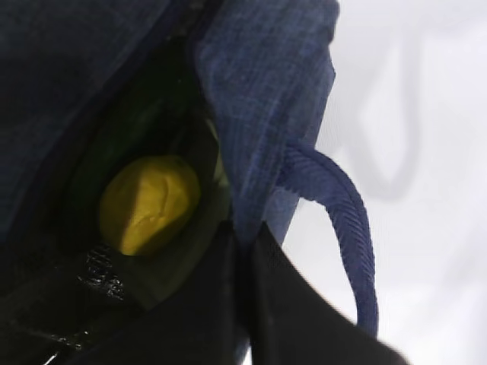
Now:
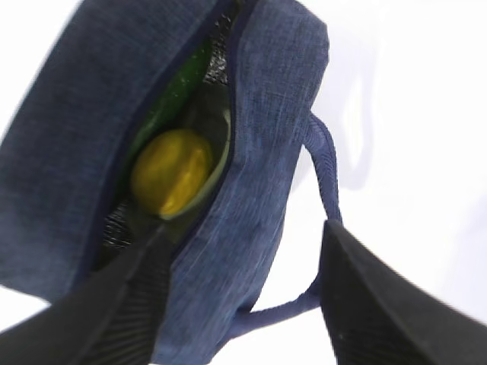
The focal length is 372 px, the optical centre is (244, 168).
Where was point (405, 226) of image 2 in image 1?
[455, 267]
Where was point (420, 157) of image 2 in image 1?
[473, 182]
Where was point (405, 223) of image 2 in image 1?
[455, 262]
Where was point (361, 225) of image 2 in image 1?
[400, 263]
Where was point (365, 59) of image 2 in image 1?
[406, 65]
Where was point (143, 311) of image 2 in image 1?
on the gripper
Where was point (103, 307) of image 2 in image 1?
on the gripper
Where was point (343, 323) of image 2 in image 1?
on the gripper
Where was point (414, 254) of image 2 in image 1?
[465, 300]
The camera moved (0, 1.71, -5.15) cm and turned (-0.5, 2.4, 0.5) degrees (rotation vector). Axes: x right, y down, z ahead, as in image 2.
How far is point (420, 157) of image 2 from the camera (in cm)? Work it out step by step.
Match in image 1: (473, 182)
Lens distortion: small
Without the rotation = (473, 182) rotated by (0.5, -2.4, -0.5) degrees = (452, 177)
Shift in x = 452 − 420 = 32 px
Pixels from centre = 452 − 244 = 208 px
Depth = (focal length × move right − pixels from centre × move ahead) ÷ shift = (372 × 0 − 208 × (-5.15)) ÷ 32 = (0 − (-1071.2)) ÷ 32 = 1071.2 ÷ 32 = 33.5 cm
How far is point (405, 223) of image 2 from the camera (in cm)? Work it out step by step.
Match in image 1: (455, 262)
Lens distortion: small
Without the rotation = (455, 262) rotated by (0.5, -2.4, -0.5) degrees = (435, 255)
Shift in y = 255 − 223 = 32 px
Pixels from centre = 255 − 168 = 87 px
Depth = (focal length × move down − pixels from centre × move ahead) ÷ shift = (372 × 1.71 − 87 × (-5.15)) ÷ 32 = (636.12 − (-448.05)) ÷ 32 = 1084.17 ÷ 32 = 33.9 cm
